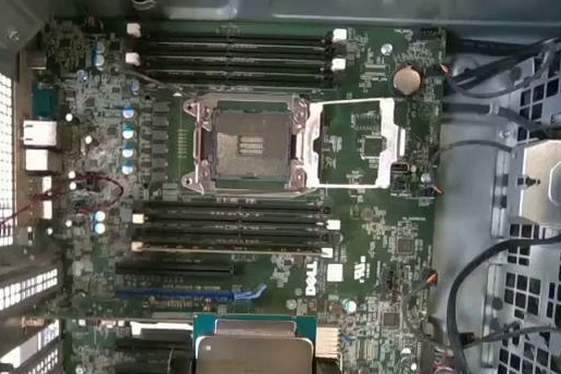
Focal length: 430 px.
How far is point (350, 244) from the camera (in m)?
0.333
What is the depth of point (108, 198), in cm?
32.9
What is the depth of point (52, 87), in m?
0.321
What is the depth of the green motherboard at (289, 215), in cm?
33.2
